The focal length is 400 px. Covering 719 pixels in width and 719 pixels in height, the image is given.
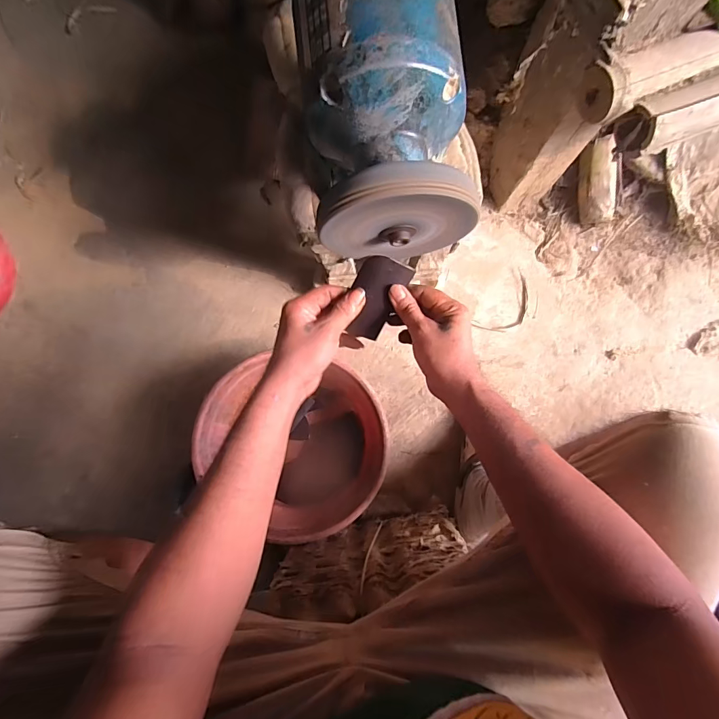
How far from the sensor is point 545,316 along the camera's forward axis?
2.681 feet

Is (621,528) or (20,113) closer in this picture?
(621,528)

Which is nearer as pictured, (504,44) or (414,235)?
(414,235)

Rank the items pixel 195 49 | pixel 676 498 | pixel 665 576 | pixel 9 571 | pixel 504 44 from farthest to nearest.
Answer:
pixel 195 49 > pixel 504 44 > pixel 9 571 > pixel 676 498 > pixel 665 576

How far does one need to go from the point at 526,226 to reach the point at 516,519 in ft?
2.262

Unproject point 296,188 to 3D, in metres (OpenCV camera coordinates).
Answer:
(-0.075, -0.209, 0.501)

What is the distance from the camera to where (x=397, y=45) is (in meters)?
0.301

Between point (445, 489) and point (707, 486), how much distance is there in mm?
513

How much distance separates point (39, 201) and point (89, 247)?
119mm

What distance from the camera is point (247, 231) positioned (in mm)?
806

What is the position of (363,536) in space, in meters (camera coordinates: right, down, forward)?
(0.010, 0.295, 0.657)

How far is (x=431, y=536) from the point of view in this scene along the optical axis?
62.1 cm

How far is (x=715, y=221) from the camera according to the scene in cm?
79.1

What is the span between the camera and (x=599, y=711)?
1.012 feet

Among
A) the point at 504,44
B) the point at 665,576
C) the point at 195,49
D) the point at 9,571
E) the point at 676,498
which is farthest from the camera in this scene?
the point at 195,49

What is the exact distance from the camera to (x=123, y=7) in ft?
2.663

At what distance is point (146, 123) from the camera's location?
30.74 inches

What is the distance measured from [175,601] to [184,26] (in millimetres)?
913

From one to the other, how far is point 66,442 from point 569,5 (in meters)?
0.991

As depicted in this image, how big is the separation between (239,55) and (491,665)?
928mm

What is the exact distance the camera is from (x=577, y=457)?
37.9 centimetres

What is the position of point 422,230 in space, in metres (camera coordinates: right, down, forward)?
(0.059, -0.118, 0.364)

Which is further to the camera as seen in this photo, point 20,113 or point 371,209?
point 20,113
